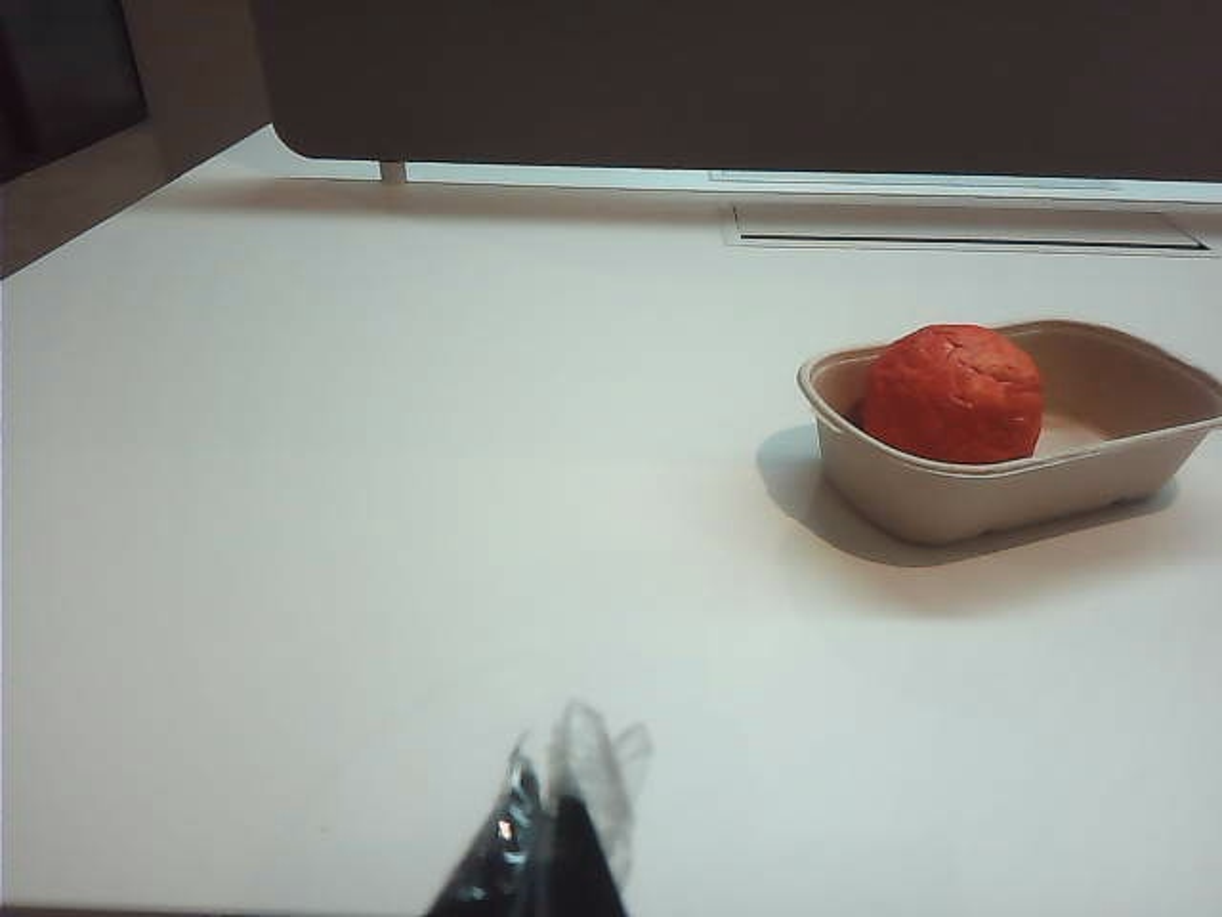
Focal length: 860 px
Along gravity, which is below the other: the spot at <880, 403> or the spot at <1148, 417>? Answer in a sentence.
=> The one that's lower is the spot at <1148, 417>.
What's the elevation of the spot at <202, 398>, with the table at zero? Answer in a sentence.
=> The spot at <202, 398> is 0.0 centimeters above the table.
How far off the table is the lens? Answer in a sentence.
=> The lens's height over the table is 22.4 centimeters.
